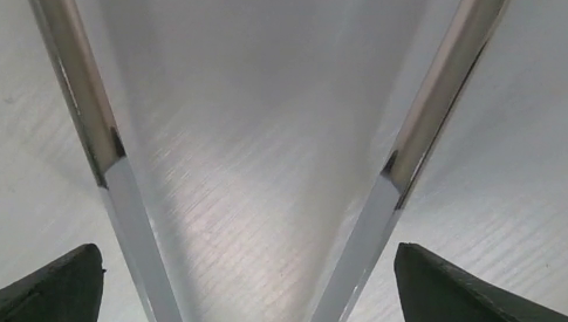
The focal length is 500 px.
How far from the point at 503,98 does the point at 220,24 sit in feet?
0.271

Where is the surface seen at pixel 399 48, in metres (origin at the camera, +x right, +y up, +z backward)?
(0.031, 0.031, -0.142)

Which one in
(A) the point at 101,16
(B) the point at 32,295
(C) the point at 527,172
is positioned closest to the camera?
(B) the point at 32,295

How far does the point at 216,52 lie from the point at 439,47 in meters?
0.061

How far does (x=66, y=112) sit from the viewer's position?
14.6 cm

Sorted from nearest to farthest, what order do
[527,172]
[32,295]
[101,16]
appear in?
[32,295]
[101,16]
[527,172]

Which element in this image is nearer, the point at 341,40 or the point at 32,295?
the point at 32,295

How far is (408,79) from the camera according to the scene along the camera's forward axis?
0.146 metres

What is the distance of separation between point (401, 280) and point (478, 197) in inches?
1.50

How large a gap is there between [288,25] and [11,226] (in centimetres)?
11.1

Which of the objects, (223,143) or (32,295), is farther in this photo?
(223,143)

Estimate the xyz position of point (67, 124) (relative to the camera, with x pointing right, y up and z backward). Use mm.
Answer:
(-65, 11, -148)

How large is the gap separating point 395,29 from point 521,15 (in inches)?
1.32

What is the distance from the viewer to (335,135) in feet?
0.496

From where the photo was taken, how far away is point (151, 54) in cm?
14.1

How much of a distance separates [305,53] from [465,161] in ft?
0.193

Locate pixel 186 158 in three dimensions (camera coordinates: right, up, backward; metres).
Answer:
(-0.030, 0.001, -0.153)

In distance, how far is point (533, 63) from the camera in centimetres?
14.5

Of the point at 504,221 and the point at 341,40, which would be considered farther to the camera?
the point at 504,221

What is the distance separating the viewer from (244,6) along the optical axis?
13.7 centimetres

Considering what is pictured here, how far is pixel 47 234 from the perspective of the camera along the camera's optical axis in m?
0.162

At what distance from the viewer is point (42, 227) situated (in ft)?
0.528

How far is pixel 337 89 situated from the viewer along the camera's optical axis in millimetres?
146
